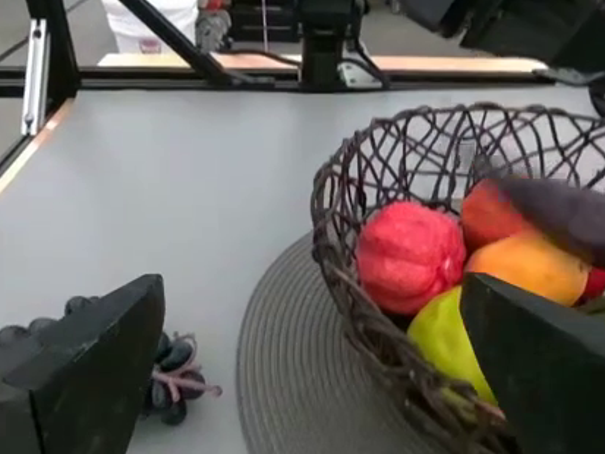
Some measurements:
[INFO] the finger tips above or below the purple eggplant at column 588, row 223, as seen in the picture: Below.
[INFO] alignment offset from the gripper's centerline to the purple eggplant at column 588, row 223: 7.0 inches to the right, 1.9 inches down.
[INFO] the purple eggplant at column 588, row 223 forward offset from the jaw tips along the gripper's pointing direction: 6.2 inches.
